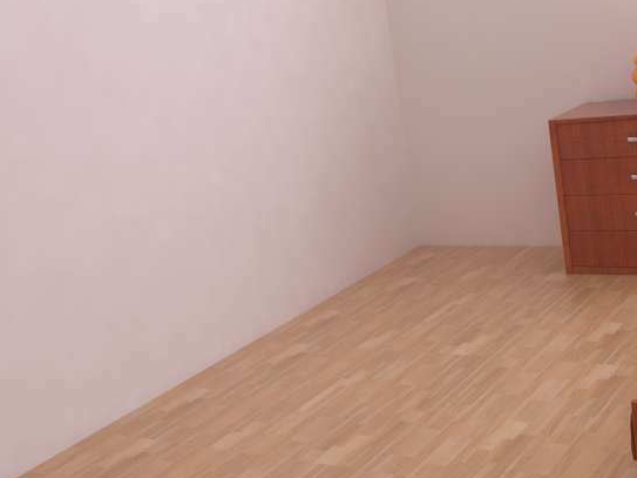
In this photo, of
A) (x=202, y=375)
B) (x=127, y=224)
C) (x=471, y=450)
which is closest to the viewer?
(x=471, y=450)

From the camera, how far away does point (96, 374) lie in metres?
3.28

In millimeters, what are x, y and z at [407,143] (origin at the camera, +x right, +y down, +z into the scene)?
(418, -445, 4849)

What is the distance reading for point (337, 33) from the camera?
14.4 ft

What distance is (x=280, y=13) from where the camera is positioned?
4.06 m

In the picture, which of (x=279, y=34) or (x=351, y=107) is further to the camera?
(x=351, y=107)

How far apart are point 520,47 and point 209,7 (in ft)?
4.72

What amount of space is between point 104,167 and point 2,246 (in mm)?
459

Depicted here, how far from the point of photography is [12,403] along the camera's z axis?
302 centimetres

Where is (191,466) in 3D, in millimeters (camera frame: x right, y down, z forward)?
(-349, 626, 2913)

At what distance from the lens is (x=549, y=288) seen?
3.98 m

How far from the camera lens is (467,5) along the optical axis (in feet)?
14.7

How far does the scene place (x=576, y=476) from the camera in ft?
8.22

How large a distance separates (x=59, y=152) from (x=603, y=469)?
5.88 feet

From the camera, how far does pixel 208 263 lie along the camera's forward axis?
146 inches

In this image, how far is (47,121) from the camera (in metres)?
3.11

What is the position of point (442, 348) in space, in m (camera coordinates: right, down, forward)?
(0.42, 0.37, 3.52)

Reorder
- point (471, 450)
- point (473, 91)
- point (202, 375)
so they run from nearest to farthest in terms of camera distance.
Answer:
1. point (471, 450)
2. point (202, 375)
3. point (473, 91)

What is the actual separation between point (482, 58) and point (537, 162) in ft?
1.70

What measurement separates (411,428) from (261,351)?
3.23ft

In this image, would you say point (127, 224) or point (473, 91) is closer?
point (127, 224)

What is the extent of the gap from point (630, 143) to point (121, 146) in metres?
1.86

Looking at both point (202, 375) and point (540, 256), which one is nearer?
point (202, 375)
